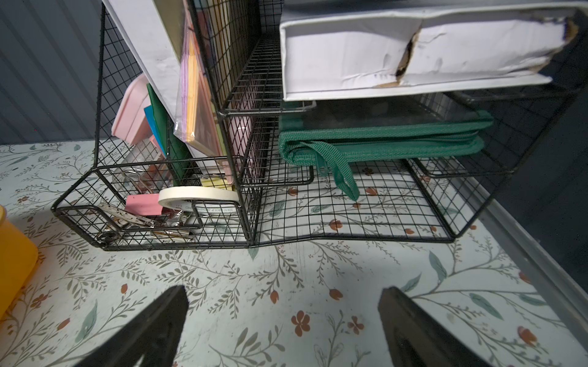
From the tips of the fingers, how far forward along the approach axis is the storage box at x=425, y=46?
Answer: 82 mm
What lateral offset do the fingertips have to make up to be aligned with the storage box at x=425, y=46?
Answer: 84 mm to the right
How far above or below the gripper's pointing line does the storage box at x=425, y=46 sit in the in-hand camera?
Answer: 99 mm up
